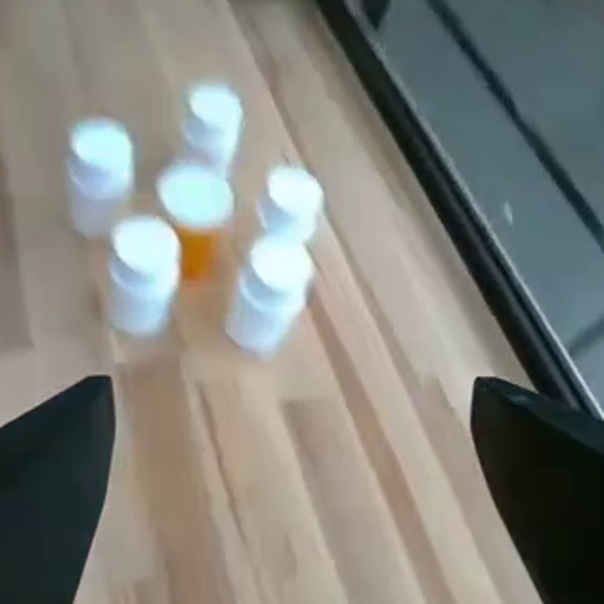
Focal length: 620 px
How long is the pale pill bottle at (100, 157) in actual size?
approx. 7.5 centimeters

What's the depth to the white cap at (192, 190)?
approx. 36.6 centimeters

How much jaw opening does the white cap at (192, 190) require?
approx. 4.6 centimeters

camera to the pale pill bottle at (100, 157) distance pls
approx. 35.8 centimeters

Taking depth into account, what's the distance between the pale pill bottle at (100, 157) and the white cap at (192, 190)?
approx. 5.6 centimeters

Set the gripper width for the pale pill bottle at (100, 157): how wide is it?
approx. 3.7 centimeters

